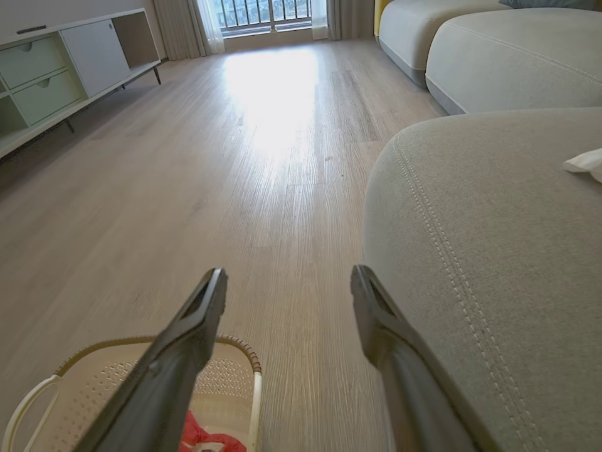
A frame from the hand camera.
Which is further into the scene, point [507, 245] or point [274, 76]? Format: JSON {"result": "point [274, 76]"}
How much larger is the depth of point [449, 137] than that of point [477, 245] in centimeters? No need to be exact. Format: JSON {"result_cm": 13}
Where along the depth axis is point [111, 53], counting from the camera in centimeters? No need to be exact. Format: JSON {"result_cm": 174}
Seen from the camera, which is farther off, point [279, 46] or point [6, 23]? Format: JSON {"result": "point [279, 46]"}
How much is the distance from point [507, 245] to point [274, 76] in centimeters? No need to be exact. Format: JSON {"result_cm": 225}
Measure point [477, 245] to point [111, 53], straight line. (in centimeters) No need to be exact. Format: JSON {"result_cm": 219}
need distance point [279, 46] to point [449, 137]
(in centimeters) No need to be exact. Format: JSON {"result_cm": 335}
